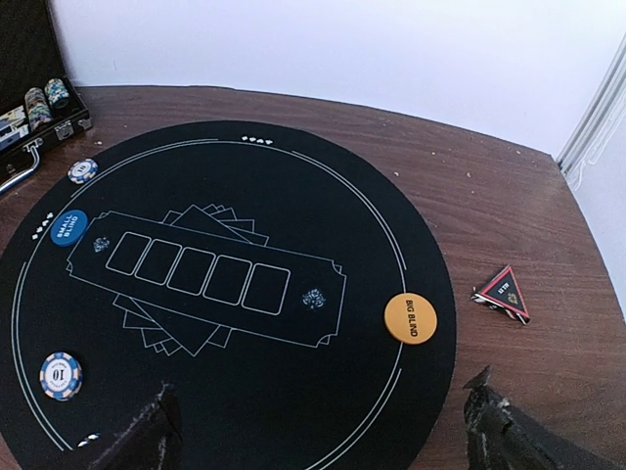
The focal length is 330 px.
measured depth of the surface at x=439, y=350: 26 centimetres.
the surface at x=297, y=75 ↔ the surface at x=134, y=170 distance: 29 centimetres.
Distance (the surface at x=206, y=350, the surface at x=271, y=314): 6 centimetres.
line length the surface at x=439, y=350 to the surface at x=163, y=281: 25 centimetres.
